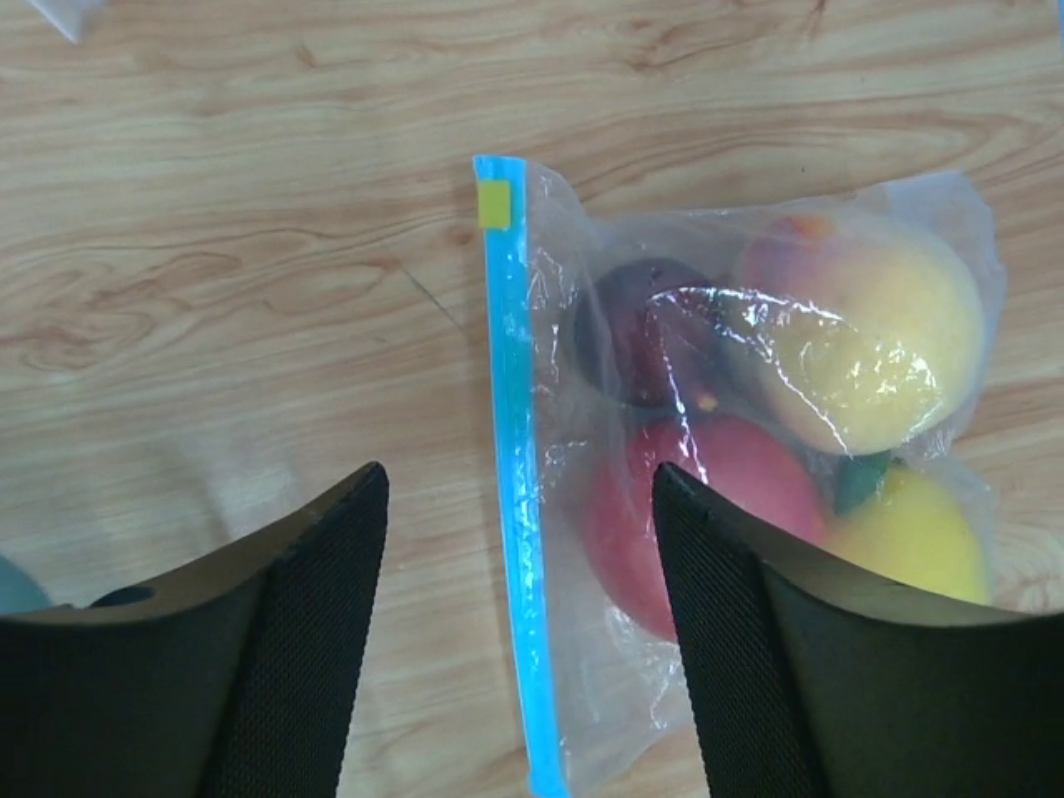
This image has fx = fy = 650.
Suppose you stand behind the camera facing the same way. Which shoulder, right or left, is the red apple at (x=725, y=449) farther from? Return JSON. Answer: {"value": "left"}
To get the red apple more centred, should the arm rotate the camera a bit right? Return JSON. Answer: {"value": "yes"}
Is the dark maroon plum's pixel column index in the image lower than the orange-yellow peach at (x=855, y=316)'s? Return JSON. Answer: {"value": "yes"}
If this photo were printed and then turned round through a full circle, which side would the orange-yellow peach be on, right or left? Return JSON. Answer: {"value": "right"}
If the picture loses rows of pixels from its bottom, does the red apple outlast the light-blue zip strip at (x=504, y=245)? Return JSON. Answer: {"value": "no"}
